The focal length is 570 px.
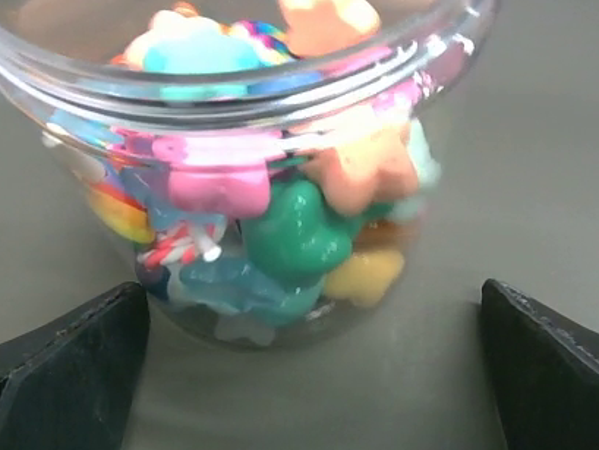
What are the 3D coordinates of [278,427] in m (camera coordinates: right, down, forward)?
(-0.005, 0.050, 0.142)

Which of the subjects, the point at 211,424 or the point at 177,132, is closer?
the point at 177,132

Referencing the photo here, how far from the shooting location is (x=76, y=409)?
107 mm

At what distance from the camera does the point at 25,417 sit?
0.089 meters

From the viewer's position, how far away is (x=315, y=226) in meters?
0.104

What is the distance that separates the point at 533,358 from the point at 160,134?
8.2 cm

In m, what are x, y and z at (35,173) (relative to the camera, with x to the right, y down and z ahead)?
(-0.082, -0.016, 0.178)

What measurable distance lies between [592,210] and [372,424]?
91 mm

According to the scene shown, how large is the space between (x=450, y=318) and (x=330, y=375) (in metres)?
0.036

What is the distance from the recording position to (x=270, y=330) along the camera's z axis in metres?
0.135

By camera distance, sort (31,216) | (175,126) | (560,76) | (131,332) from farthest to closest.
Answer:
1. (560,76)
2. (31,216)
3. (131,332)
4. (175,126)

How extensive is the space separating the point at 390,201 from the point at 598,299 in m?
0.081

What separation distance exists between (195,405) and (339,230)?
0.218ft

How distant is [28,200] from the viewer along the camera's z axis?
174mm

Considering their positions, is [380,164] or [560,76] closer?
[380,164]

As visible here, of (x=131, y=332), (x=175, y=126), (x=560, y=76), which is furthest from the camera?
(x=560, y=76)

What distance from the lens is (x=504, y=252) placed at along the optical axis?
0.162m

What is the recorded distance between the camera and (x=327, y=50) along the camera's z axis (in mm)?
113

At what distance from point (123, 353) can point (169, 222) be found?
43 millimetres

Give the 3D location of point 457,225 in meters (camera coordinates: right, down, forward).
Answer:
(0.046, 0.000, 0.167)

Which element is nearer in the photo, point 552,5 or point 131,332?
point 131,332

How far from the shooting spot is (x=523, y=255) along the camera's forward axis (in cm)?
16.1

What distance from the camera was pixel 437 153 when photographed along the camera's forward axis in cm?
17.8
